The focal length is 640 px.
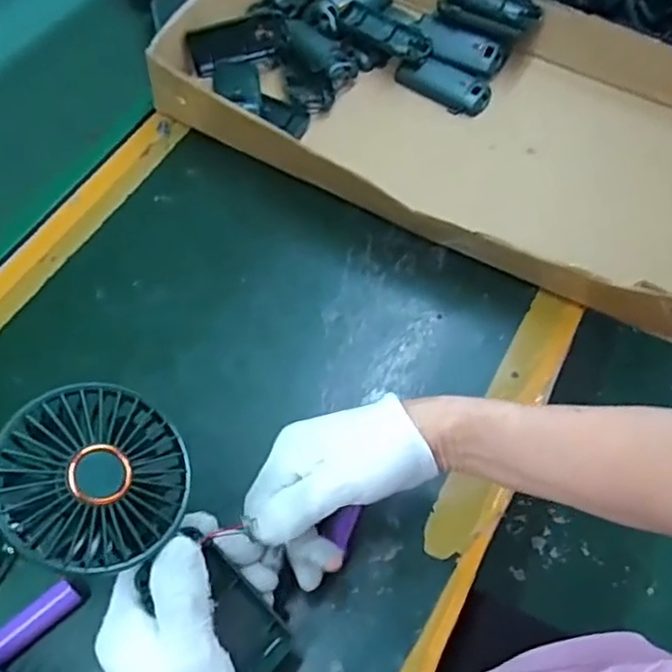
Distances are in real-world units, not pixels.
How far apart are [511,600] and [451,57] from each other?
862mm

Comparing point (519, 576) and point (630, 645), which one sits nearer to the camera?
point (630, 645)

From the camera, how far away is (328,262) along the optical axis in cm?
54.4

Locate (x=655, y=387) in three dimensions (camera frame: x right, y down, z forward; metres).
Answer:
(0.637, 0.106, 1.258)

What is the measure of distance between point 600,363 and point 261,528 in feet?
3.579

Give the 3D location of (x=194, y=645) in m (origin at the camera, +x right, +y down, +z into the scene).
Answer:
(-0.065, 0.144, 0.287)

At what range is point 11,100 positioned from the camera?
0.648 m

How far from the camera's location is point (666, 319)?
0.492 meters

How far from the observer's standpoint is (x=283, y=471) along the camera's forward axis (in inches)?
13.97

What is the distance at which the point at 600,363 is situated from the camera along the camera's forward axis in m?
1.262

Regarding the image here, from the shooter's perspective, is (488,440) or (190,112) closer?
(488,440)

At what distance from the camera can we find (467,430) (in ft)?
1.162

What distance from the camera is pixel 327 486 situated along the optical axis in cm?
34.1

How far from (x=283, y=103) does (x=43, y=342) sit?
0.311 metres

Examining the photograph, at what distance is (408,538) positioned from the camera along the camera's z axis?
1.394ft

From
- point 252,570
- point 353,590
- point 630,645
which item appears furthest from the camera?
point 630,645

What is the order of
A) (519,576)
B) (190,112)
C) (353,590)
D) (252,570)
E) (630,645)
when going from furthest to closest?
1. (519,576)
2. (190,112)
3. (630,645)
4. (353,590)
5. (252,570)

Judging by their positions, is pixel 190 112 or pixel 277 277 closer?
pixel 277 277

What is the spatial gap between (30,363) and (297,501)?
0.265 metres

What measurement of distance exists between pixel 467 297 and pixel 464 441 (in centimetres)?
20.4

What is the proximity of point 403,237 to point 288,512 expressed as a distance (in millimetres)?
300

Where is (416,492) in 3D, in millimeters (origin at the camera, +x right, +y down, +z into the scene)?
(57, 111, 442)

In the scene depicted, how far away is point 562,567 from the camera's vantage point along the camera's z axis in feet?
3.541
